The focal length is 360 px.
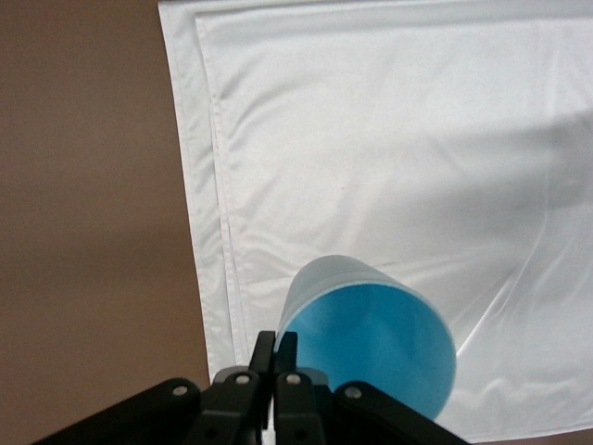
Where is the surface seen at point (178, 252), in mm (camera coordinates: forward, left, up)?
(506, 171, -37)

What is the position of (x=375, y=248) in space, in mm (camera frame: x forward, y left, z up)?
(522, -111, -33)

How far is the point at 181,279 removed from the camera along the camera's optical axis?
51.6 centimetres

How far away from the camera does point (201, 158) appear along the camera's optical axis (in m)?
0.48

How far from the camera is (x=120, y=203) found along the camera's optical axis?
19.08 inches

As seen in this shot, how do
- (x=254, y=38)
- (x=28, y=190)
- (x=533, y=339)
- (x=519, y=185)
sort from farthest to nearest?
(x=533, y=339)
(x=519, y=185)
(x=28, y=190)
(x=254, y=38)

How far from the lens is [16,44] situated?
0.43 meters

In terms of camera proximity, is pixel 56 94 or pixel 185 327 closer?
pixel 56 94

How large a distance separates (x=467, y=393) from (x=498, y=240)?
266 mm

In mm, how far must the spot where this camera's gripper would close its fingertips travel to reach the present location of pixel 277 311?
378

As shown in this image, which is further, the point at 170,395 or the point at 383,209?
the point at 383,209

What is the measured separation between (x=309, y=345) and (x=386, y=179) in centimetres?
33.4

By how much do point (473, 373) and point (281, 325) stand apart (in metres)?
0.56

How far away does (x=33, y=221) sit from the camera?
48.2 cm

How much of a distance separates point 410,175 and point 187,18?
0.35 m

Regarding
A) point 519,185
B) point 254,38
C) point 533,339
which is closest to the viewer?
point 254,38

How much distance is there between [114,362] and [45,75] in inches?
16.06

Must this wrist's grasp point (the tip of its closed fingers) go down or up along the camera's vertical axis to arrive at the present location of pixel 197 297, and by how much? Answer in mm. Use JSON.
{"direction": "down", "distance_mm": 41}

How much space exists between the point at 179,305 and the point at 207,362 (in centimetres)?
10.4

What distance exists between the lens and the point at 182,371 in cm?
55.2

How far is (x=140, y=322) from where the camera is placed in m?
0.53

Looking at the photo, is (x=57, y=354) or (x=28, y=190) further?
(x=57, y=354)

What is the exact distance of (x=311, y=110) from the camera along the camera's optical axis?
18.51 inches

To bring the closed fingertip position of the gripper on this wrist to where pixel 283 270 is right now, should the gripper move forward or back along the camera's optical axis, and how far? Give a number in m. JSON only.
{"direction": "forward", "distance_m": 0.356}

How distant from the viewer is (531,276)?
551mm

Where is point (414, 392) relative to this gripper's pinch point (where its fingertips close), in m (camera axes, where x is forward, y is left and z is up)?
(0.010, -0.067, -0.019)

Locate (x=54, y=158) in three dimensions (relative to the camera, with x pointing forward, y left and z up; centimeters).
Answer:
(46.5, 32.1, 8.8)
